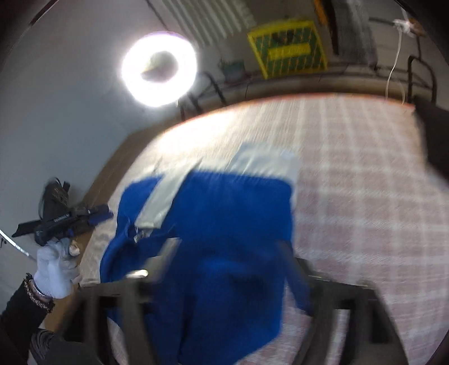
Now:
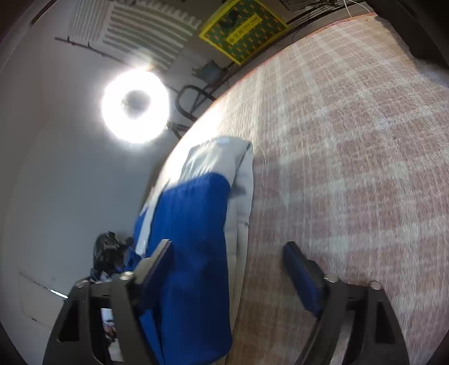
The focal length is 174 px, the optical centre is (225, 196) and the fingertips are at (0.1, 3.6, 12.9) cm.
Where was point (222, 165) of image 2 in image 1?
[291, 177]
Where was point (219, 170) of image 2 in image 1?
[289, 180]
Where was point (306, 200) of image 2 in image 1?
[338, 224]
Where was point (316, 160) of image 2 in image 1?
[349, 200]
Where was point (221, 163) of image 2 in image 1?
[290, 174]
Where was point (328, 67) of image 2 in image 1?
[368, 136]
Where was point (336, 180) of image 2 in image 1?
[360, 217]
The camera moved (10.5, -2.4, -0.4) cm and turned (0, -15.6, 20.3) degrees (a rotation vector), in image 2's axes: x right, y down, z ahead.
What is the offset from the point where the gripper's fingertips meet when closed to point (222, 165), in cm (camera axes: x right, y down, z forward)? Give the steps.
Same point in image 1: (291, 177)
Lens distortion: small
Without the rotation = (291, 177) rotated by (0, 15.6, -20.3) degrees = (339, 140)
Parallax in x = 339 - 222 = 117 px
Pixels from centre = 339 - 225 = 114 px
Depth = (focal length × move right - pixels from centre × move ahead) / parallax = (174 × 10.5 - 114 × (-0.4)) / 117 = (1827 - (-45.6)) / 117 = 1872.6 / 117 = 16.0 cm
Right of the camera = (x - centre x) × depth / focal length = (222 - 225) × 16.0 / 174 = -0.3 cm
Down from the camera = (y - centre y) × depth / focal length = (165 - 196) × 16.0 / 174 = -2.9 cm
Offset = (right, down, depth) - fingertips = (-0.3, -2.9, 16.0) - (0.1, 3.6, 12.9) = (-0.4, -6.5, 3.1) cm
Between the fingers? no
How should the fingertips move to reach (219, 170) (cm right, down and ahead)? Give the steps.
Same point in image 1: (289, 180)
Lens distortion: small
Without the rotation = (289, 180) rotated by (0, 15.6, -20.3) degrees = (338, 144)
Parallax in x = 338 - 219 = 119 px
Pixels from centre = 338 - 225 = 113 px
Depth = (focal length × move right - pixels from centre × move ahead) / parallax = (174 × 10.5 - 113 × (-0.4)) / 119 = (1827 - (-45.2)) / 119 = 1872.2 / 119 = 15.7 cm
Right of the camera = (x - centre x) × depth / focal length = (219 - 225) × 15.7 / 174 = -0.5 cm
Down from the camera = (y - centre y) × depth / focal length = (170 - 196) × 15.7 / 174 = -2.3 cm
Offset = (right, down, depth) - fingertips = (-0.5, -2.3, 15.7) - (0.1, 3.6, 12.9) = (-0.6, -5.9, 2.8) cm
Between the fingers? no
